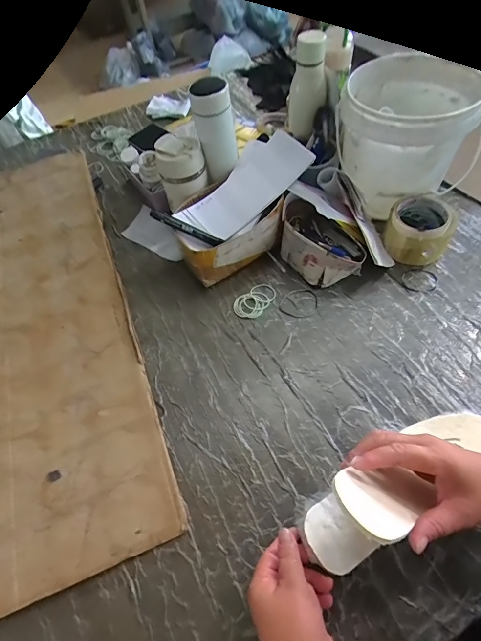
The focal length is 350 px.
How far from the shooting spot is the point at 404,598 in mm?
359

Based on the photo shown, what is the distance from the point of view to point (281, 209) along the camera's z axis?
0.584 m

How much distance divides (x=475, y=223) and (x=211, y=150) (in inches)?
19.22

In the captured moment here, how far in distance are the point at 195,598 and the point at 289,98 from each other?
29.93 inches

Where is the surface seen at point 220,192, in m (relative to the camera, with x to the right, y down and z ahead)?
(-0.035, -0.225, 0.616)

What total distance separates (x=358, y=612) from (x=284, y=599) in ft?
0.357

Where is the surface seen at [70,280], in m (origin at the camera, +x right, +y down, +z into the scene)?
(-0.297, -0.071, 0.616)

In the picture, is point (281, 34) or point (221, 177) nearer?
point (221, 177)

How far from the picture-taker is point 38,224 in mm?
690

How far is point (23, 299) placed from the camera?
1.959 ft

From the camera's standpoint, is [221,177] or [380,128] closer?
[380,128]

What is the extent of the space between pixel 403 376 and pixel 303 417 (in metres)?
0.155

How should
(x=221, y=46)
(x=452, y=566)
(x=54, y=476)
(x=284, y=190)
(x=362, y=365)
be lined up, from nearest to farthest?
1. (x=452, y=566)
2. (x=54, y=476)
3. (x=362, y=365)
4. (x=284, y=190)
5. (x=221, y=46)

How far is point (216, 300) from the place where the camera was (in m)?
0.604

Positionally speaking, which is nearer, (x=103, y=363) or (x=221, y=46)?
(x=103, y=363)

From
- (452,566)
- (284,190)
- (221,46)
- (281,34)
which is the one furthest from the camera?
(281,34)

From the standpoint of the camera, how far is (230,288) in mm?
615

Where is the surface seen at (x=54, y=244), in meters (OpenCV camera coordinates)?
(-0.351, -0.143, 0.662)

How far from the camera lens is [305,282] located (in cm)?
60.5

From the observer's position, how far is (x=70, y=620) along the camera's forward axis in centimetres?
37.5

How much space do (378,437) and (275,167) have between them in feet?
1.526

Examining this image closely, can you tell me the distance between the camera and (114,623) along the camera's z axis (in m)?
0.373

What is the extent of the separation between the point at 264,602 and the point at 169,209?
2.003 feet
